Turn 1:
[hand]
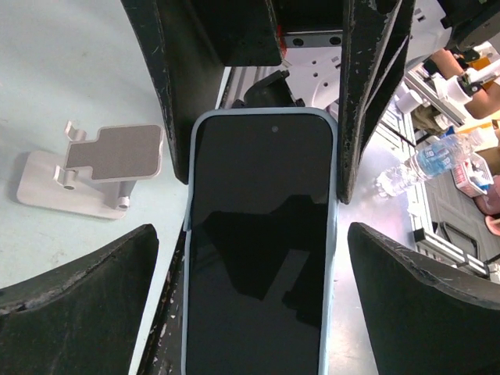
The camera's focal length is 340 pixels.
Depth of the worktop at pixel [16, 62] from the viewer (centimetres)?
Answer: 41 centimetres
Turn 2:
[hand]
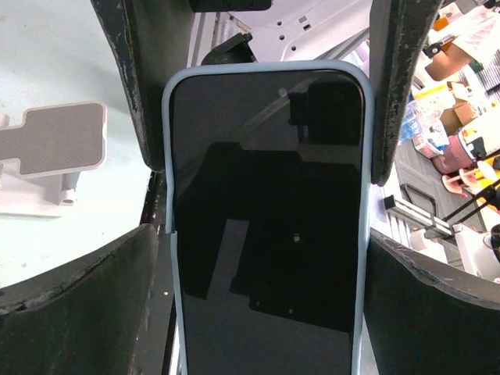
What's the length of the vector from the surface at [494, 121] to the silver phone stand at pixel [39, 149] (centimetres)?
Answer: 379 centimetres
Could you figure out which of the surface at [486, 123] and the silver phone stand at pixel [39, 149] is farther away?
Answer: the surface at [486, 123]
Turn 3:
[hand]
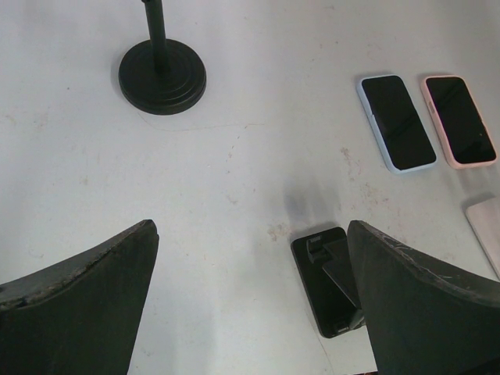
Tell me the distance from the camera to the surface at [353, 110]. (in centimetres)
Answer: 48 centimetres
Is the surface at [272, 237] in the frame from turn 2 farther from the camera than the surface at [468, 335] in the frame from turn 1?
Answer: yes
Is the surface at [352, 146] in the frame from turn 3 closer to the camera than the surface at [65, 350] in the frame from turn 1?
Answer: no
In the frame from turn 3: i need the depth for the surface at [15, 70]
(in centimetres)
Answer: 43 centimetres
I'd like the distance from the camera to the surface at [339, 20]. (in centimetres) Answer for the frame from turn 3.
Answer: 53 centimetres
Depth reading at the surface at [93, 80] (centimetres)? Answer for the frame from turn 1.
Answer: 46 centimetres
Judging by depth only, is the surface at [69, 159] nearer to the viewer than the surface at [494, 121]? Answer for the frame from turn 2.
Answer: yes
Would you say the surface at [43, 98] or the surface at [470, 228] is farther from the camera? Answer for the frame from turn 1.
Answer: the surface at [470, 228]
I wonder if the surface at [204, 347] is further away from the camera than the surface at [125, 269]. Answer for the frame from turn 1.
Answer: yes
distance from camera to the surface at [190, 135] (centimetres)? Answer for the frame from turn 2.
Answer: 12 centimetres
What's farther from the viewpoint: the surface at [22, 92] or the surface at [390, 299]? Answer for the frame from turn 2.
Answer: the surface at [22, 92]
